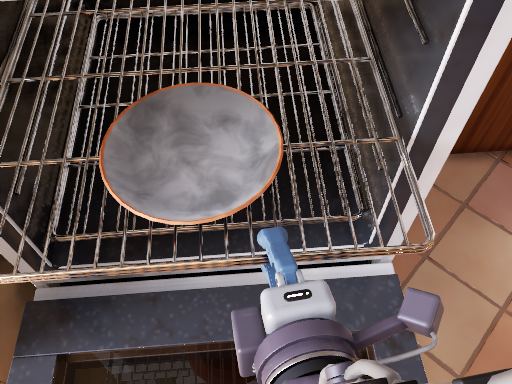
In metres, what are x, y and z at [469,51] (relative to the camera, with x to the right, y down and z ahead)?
(0.176, -0.116, 0.373)

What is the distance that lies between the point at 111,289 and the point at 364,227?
1.269 ft

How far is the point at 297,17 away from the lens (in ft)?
3.07

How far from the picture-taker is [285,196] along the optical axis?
0.70 meters

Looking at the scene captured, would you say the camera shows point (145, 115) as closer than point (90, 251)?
Yes

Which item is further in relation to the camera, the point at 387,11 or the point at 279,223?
the point at 279,223

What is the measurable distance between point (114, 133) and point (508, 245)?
2.752 feet

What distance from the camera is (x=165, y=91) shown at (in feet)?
1.51

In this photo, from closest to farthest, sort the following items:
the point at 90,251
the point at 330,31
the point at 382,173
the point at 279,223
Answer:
the point at 382,173
the point at 279,223
the point at 90,251
the point at 330,31

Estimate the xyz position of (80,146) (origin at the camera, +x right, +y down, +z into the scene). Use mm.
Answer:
(-296, -77, 763)

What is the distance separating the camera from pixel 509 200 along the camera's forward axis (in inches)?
39.07

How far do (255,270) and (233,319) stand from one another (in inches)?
20.83

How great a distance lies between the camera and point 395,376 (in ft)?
0.51

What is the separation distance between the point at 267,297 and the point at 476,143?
0.91 metres

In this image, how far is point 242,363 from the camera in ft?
0.99

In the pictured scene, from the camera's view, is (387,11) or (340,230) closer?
(387,11)

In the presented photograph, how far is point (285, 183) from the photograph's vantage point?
2.357 ft

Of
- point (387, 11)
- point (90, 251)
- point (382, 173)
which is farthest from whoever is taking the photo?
point (90, 251)

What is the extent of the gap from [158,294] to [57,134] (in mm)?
287

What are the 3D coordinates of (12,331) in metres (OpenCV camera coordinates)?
(-0.371, 0.212, 0.690)

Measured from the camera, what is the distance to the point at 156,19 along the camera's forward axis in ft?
3.01

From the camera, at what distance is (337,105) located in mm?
730

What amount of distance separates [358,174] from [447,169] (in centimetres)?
48.0
